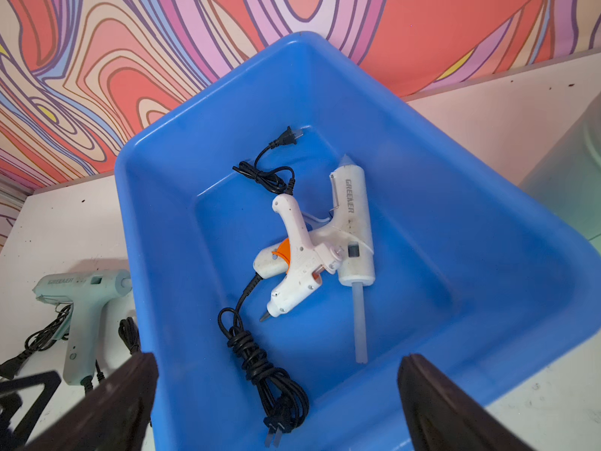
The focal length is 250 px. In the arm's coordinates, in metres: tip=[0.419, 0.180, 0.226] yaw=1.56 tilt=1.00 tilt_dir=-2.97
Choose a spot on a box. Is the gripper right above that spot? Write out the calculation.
Box: at (460, 218)
Spot straight below the gripper: (335, 374)
Gap right in the image ≈ 0.128 m
Gap up in the image ≈ 0.112 m
Image right, in the arm's axes = (cos(yaw), sin(yaw)) = (cos(1.56), sin(1.56)) = (0.011, 1.000)
Image up, in the arm's axes = (-sin(yaw), cos(yaw)) = (-1.000, 0.011)
Move = gap right · image right + gap up · image up = 0.128 · (0.011, 1.000) + 0.112 · (-1.000, 0.011) = (-0.111, 0.129) m
Target = tip + move = (0.419, 0.180) + (-0.111, 0.129) = (0.308, 0.309) m
Distance to move = √((-0.111)² + 0.129²) = 0.170 m
Lined up (within 0.02 m)? 0.170 ≥ 0.02, so no
